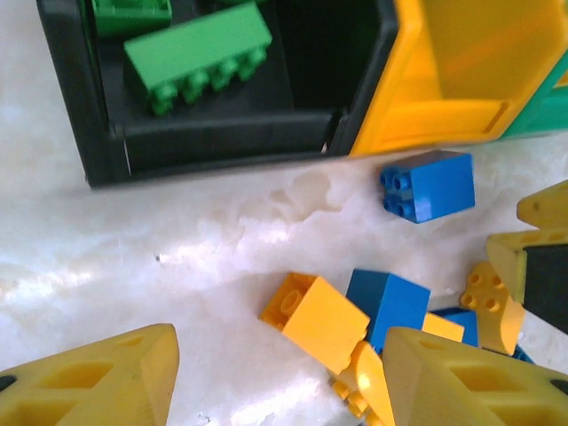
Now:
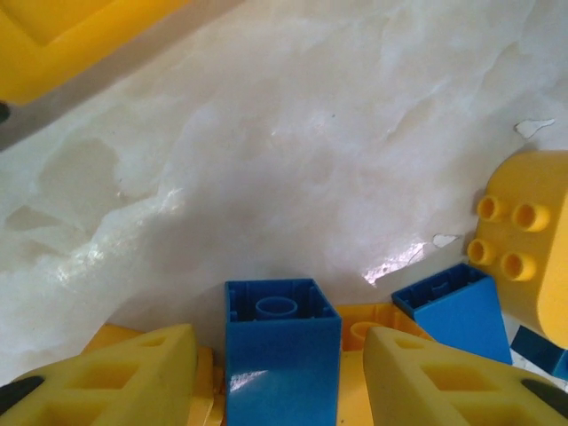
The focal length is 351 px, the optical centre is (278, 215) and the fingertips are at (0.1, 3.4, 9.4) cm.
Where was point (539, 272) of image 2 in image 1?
[502, 306]
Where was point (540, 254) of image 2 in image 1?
[502, 300]
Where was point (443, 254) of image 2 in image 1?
[449, 298]
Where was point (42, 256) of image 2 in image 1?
[278, 219]
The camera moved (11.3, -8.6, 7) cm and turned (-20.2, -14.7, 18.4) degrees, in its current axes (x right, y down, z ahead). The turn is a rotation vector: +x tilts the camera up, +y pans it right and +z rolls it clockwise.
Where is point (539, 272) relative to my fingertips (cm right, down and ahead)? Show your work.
Match in image 1: (502, 306)
Lens distortion: small
Without the rotation = (502, 306) rotated by (20.2, 14.7, -18.4) degrees = (661, 77)
Shift in y = 77 - 272 = -195 px
Pixels from centre = 77 - 215 = -138 px
Depth = (focal length * move down - pixels from centre * move ahead) / shift = (351 * (-8.6) - (-138) * 7) / (-195) = (-3018.6 - (-966)) / (-195) = -2052.6 / (-195) = 10.5 cm
Right of the camera = (x - centre x) * depth / focal length = (539 - 278) * 10.5 / 351 = 7.8 cm
Down from the camera = (y - centre y) * depth / focal length = (272 - 215) * 10.5 / 351 = 1.7 cm
From the fingertips = (right, down, depth) - fingertips = (7.8, 1.7, 10.5) - (0.1, 3.4, 9.4) = (7.7, -1.7, 1.1) cm
Between the fingers? no
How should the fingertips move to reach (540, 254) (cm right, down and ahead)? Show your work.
Match in image 1: (502, 300)
Lens distortion: small
Without the rotation = (502, 300) rotated by (20.2, 14.7, -18.4) degrees = (661, 69)
Shift in y = 69 - 254 = -185 px
Pixels from centre = 69 - 215 = -146 px
Depth = (focal length * move down - pixels from centre * move ahead) / shift = (351 * (-8.6) - (-146) * 7) / (-185) = (-3018.6 - (-1022)) / (-185) = -1996.6 / (-185) = 10.8 cm
Right of the camera = (x - centre x) * depth / focal length = (540 - 278) * 10.8 / 351 = 8.1 cm
Down from the camera = (y - centre y) * depth / focal length = (254 - 215) * 10.8 / 351 = 1.2 cm
From the fingertips = (right, down, depth) - fingertips = (8.1, 1.2, 10.8) - (0.1, 3.4, 9.4) = (8.0, -2.2, 1.4) cm
Between the fingers? no
